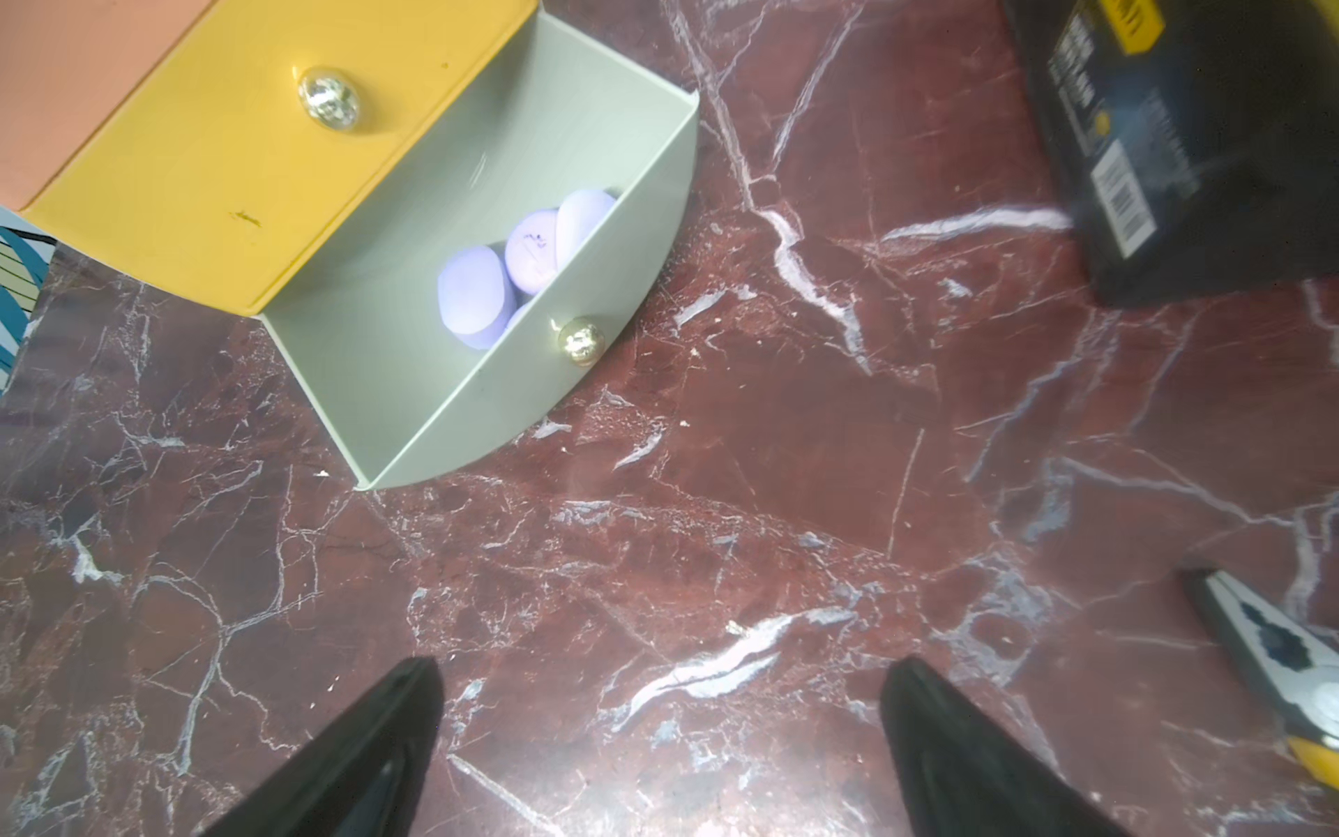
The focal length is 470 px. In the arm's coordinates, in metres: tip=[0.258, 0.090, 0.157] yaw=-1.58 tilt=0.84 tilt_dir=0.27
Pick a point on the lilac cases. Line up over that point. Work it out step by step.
Lilac cases: at (479, 291)
Where the gripper would land: (747, 627)
Offset right in the picture ≈ -0.139 m
Offset up in the picture ≈ 0.166 m
Picture right, in the arm's axes = (cos(yaw), sin(yaw)) = (cos(-1.58), sin(-1.58)) = (-0.009, -1.000)
Picture up, in the arm's axes = (-sin(yaw), cos(yaw)) = (1.000, -0.009)
Move = offset right × picture right + offset up × picture up = -0.139 × (-0.009, -1.000) + 0.166 × (1.000, -0.009) = (0.167, 0.138) m
New position = tip + move = (0.258, 0.090) + (0.167, 0.138) = (0.425, 0.228) m
Distance to move = √(0.167² + 0.138²) = 0.217 m
Lined up before moving (within 0.02 m)? 0.217 ≥ 0.02, so no
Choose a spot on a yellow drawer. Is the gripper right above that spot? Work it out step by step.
Yellow drawer: at (240, 159)
Where the gripper would land: (747, 627)
Offset right in the picture ≈ -0.185 m
Offset up in the picture ≈ 0.173 m
Picture right, in the arm's axes = (cos(yaw), sin(yaw)) = (cos(-1.58), sin(-1.58)) = (-0.009, -1.000)
Picture up, in the arm's axes = (-sin(yaw), cos(yaw)) = (1.000, -0.009)
Move = offset right × picture right + offset up × picture up = -0.185 × (-0.009, -1.000) + 0.173 × (1.000, -0.009) = (0.175, 0.183) m
New position = tip + move = (0.258, 0.090) + (0.175, 0.183) = (0.433, 0.273) m
Distance to move = √(0.175² + 0.183²) = 0.253 m
Lined up (within 0.02 m)? 0.253 ≥ 0.02, so no
